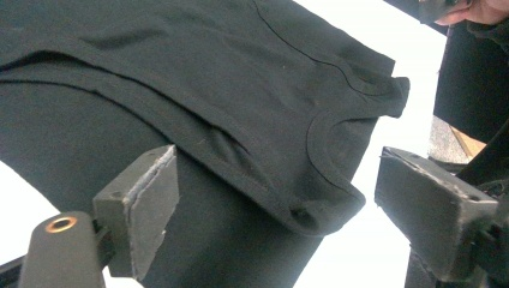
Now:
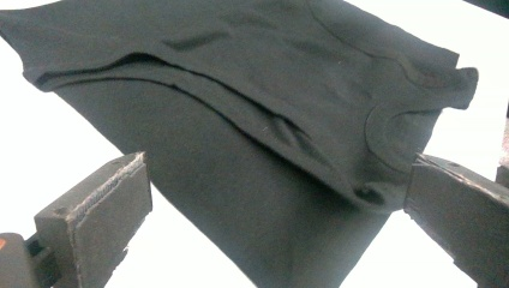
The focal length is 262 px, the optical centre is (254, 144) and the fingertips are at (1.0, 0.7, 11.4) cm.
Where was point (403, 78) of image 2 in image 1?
[346, 85]
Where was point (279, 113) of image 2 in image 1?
[216, 124]
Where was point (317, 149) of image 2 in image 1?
[255, 165]
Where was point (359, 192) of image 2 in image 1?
[295, 214]
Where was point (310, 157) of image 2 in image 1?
[247, 175]
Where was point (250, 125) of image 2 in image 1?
[184, 138]
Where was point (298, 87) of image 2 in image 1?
[239, 93]
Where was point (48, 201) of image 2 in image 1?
out of view
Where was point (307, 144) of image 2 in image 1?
[245, 160]
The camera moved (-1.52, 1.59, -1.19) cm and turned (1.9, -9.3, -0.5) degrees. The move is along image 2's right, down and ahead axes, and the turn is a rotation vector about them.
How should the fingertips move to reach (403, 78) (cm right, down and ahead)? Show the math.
In image 1: (346, 85)
Lens distortion: small
Without the rotation = (346, 85) rotated by (-1.9, 9.3, 0.5) degrees = (397, 91)
Disparity in y = 91 - 78 = 13 px
Pixels from centre = 91 - 144 = -53 px
Depth = (focal length * move down - pixels from centre * move ahead) / disparity = (262 * 1.59 - (-53) * (-1.19)) / 13 = (416.58 - 63.07) / 13 = 353.51 / 13 = 27.2 cm
Right of the camera: about 15.7 cm
Down from the camera: about -6.9 cm
From the fingertips = (right, down, depth) - fingertips = (15.7, -6.9, 27.2) - (1.0, 0.7, 11.4) = (14.7, -7.6, 15.8) cm
Between the fingers? no
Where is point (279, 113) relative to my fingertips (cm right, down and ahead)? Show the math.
In image 1: (216, 124)
Lens distortion: small
Without the rotation = (216, 124) rotated by (-1.9, 9.3, 0.5) degrees = (259, 133)
Disparity in x = 259 - 279 = -20 px
Pixels from centre = 259 - 254 = 5 px
Depth = (focal length * move right - pixels from centre * move ahead) / disparity = (262 * (-1.52) - 5 * (-1.19)) / (-20) = (-398.24 - (-5.95)) / (-20) = -392.29 / (-20) = 19.6 cm
Right of the camera = (x - centre x) * depth / focal length = (279 - 254) * 19.6 / 262 = 1.9 cm
Down from the camera = (y - centre y) * depth / focal length = (113 - 144) * 19.6 / 262 = -2.3 cm
From the fingertips = (right, down, depth) - fingertips = (1.9, -2.3, 19.6) - (1.0, 0.7, 11.4) = (0.9, -3.0, 8.2) cm
Between the fingers? no
